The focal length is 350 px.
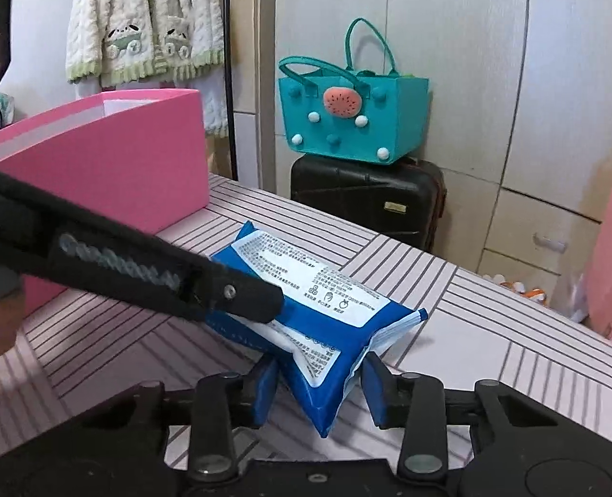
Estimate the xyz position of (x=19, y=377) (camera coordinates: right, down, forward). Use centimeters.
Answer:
(-17.6, 7.3, 15.5)

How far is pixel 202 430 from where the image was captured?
6.5 centimetres

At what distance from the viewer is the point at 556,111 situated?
0.646 meters

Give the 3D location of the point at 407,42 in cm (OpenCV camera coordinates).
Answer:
(25.0, -52.8, 77.4)

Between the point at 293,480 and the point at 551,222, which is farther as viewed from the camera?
the point at 551,222

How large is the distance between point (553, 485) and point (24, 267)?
117 mm

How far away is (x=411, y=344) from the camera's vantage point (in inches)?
7.61

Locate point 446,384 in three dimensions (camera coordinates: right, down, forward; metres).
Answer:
(0.074, 0.071, 0.169)

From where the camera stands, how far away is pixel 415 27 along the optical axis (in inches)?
29.22

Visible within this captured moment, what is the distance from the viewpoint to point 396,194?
0.759m

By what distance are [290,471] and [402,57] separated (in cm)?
95.0

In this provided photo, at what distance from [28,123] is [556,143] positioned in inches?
39.10

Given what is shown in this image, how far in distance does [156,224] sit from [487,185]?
32.30 inches

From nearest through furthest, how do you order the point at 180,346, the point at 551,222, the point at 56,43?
the point at 180,346
the point at 551,222
the point at 56,43

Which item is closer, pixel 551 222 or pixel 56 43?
pixel 551 222

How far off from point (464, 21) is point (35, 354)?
96.0cm

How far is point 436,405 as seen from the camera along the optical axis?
75 mm

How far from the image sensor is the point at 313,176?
836 millimetres

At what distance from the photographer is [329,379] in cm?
12.7

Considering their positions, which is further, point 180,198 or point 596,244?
point 596,244

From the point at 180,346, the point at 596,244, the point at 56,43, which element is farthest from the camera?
the point at 56,43

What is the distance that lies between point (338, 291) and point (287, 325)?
0.032 meters

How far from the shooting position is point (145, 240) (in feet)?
0.270
